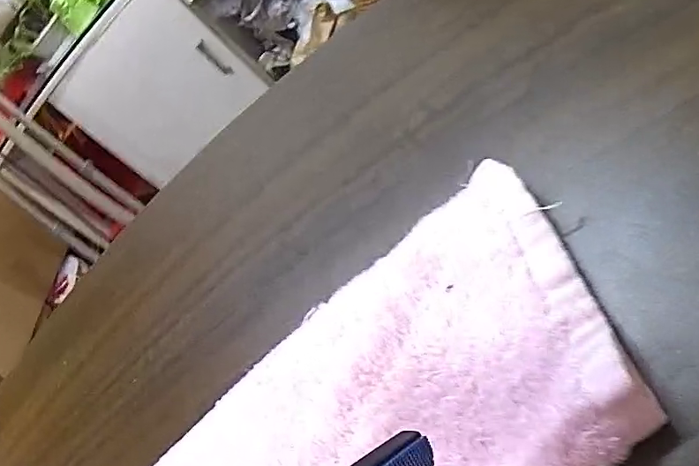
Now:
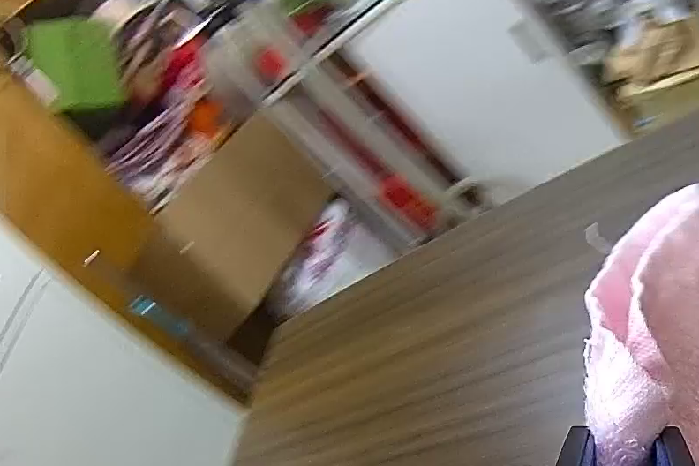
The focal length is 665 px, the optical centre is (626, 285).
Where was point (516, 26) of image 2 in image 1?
[201, 45]
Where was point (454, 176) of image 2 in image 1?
hidden
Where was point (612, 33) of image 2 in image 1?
[293, 32]
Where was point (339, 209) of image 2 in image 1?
[73, 264]
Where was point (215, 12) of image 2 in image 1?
out of view
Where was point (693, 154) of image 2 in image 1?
[254, 135]
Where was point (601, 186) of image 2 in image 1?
[193, 185]
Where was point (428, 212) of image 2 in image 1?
hidden
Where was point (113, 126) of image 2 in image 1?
out of view
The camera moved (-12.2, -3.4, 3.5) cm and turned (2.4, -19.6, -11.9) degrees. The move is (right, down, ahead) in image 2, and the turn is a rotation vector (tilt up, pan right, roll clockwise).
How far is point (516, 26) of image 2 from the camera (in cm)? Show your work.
Match in image 1: (201, 45)
Lens distortion: too large to triangulate
Estimated depth ≈ 134.6 cm
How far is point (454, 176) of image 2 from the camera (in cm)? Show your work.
Match in image 1: hidden, so can't triangulate
Estimated depth ≈ 163.3 cm
